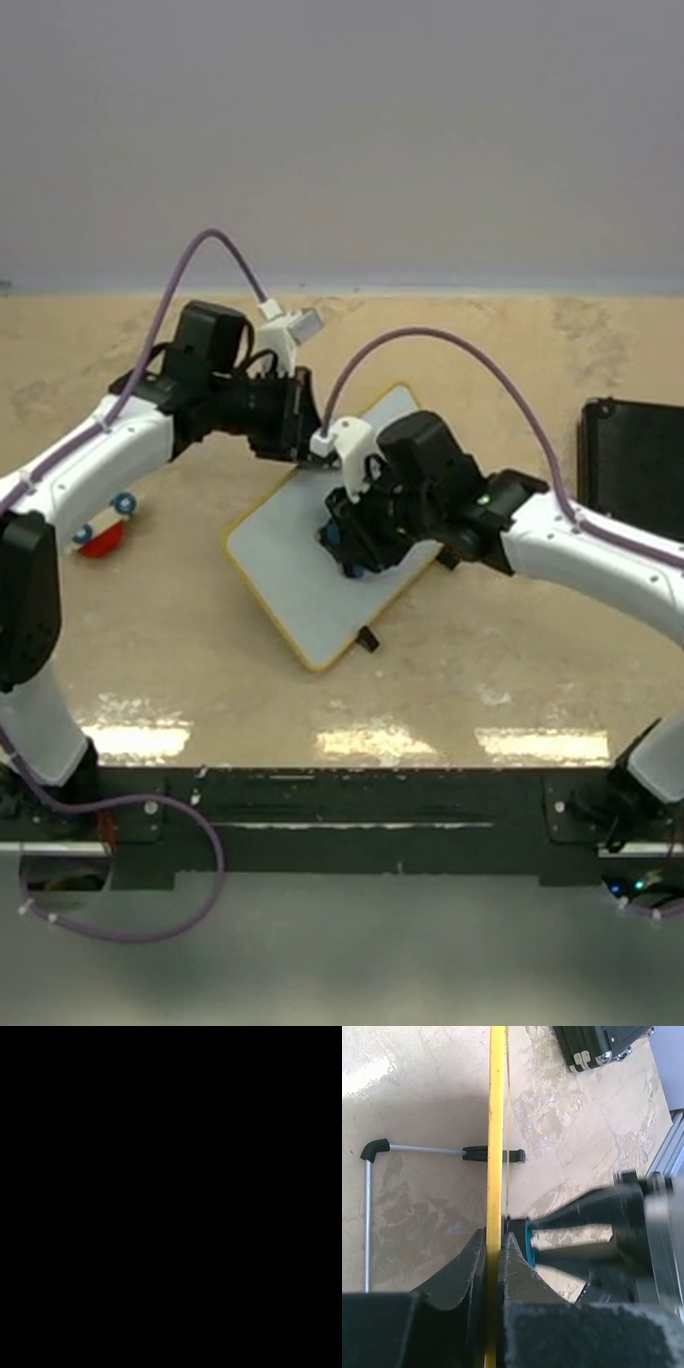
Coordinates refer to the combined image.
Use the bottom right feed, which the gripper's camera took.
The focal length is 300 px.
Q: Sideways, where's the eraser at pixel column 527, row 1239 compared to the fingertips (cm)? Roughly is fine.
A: About 2 cm right.
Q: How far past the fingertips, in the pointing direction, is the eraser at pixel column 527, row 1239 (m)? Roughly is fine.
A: 0.04 m more.
